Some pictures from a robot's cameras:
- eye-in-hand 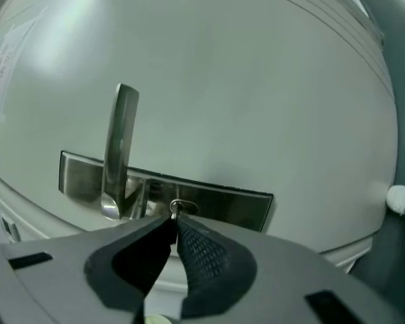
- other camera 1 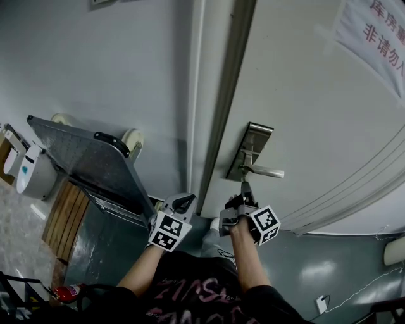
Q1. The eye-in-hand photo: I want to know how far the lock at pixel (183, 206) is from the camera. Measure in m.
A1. Roughly 0.172 m.

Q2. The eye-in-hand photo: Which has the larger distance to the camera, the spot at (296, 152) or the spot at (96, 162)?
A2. The spot at (296, 152).

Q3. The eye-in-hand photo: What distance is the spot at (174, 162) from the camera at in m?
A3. Roughly 0.172 m.

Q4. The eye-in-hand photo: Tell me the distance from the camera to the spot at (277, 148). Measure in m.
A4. Roughly 0.192 m.

